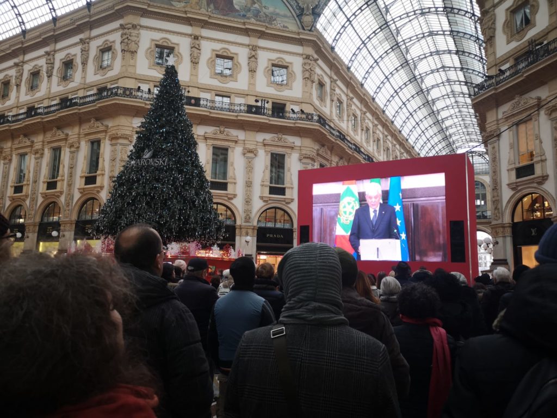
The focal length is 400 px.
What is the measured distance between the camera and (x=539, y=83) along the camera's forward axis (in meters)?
18.3

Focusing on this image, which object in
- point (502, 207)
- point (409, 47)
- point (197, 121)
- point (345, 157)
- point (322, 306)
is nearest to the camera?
point (322, 306)

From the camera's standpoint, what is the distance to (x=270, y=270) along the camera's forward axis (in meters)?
5.29

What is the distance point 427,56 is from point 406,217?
30.8 metres

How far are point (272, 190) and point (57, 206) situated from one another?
562 inches

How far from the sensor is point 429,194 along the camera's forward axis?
1373 centimetres

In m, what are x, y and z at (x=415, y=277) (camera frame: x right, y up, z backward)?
(2.00, -1.00, -5.84)

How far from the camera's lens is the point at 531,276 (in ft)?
4.84

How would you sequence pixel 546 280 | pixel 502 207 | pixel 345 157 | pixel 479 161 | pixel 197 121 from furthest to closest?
pixel 479 161
pixel 345 157
pixel 197 121
pixel 502 207
pixel 546 280

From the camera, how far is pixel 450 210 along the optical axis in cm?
1321

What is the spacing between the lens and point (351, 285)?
10.2 feet

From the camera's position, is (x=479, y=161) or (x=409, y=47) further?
(x=479, y=161)

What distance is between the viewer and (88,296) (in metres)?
1.12

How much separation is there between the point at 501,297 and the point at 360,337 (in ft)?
9.63

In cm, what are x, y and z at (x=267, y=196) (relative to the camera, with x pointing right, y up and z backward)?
(-70, 81, -2528)

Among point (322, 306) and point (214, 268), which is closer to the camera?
point (322, 306)

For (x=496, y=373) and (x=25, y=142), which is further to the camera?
(x=25, y=142)

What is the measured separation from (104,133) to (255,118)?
9.60 m

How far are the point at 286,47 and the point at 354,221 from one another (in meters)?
16.9

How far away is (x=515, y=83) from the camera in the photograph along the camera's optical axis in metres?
19.1

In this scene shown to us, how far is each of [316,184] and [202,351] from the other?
14.3m

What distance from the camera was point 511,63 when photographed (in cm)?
2044

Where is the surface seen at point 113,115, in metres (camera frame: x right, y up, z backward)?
(-10.25, 5.85, -24.95)
